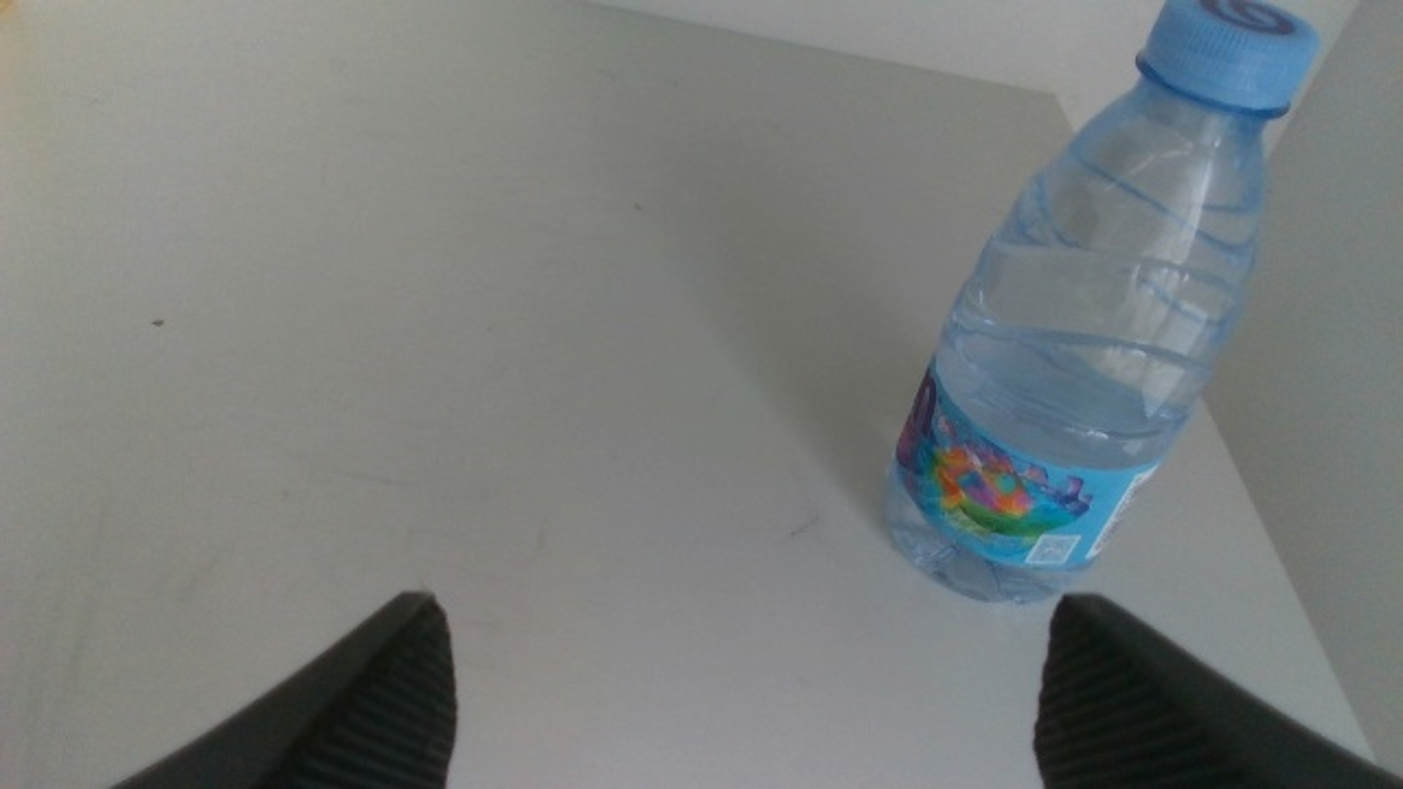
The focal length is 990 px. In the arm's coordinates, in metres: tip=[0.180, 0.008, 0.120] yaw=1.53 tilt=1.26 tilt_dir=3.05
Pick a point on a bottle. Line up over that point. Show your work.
Bottle: pixel (1099, 303)
Spot straight below the gripper: below the image
Offset right in the image ≈ 0.086 m
Offset up in the image ≈ 0.120 m
Image right, in the arm's axes = (cos(yaw), sin(yaw)) = (cos(1.53), sin(1.53)) = (0.041, 0.999)
Image up, in the arm's axes = (-sin(yaw), cos(yaw)) = (-0.999, 0.041)
Move = offset right * image right + offset up * image up = 0.086 * (0.041, 0.999) + 0.120 * (-0.999, 0.041) = (-0.116, 0.091) m
Goal = tip + move = (0.180, 0.008) + (-0.116, 0.091) = (0.064, 0.099) m
Length of the move = sqrt((-0.116)^2 + 0.091^2) = 0.147 m
Lined up before the move (within 0.02 m)? 0.147 >= 0.02, so no
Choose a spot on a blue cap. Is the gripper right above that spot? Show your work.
Blue cap: pixel (1230, 51)
Spot straight below the gripper: below the image
Offset right in the image ≈ 0.089 m
Offset up in the image ≈ 0.123 m
Image right, in the arm's axes = (cos(yaw), sin(yaw)) = (cos(1.53), sin(1.53)) = (0.041, 0.999)
Image up, in the arm's axes = (-sin(yaw), cos(yaw)) = (-0.999, 0.041)
Move = offset right * image right + offset up * image up = 0.089 * (0.041, 0.999) + 0.123 * (-0.999, 0.041) = (-0.119, 0.094) m
Goal = tip + move = (0.180, 0.008) + (-0.119, 0.094) = (0.061, 0.102) m
Length of the move = sqrt((-0.119)^2 + 0.094^2) = 0.152 m
Lined up (within 0.02 m)? 0.152 >= 0.02, so no
